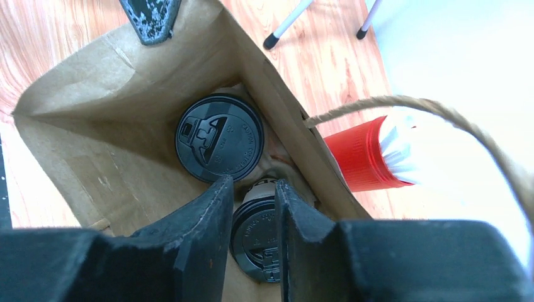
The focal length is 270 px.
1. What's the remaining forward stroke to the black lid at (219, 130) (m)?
~0.082 m.
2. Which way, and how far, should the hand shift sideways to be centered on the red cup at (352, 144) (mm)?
134 mm right.
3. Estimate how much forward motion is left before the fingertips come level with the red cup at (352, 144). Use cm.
~17.4 cm.
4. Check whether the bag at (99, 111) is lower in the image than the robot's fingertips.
No.
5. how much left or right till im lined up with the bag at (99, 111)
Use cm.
9.0 cm left.
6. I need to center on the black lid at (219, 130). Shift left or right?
Left.
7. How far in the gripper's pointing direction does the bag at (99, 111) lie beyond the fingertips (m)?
~0.034 m.
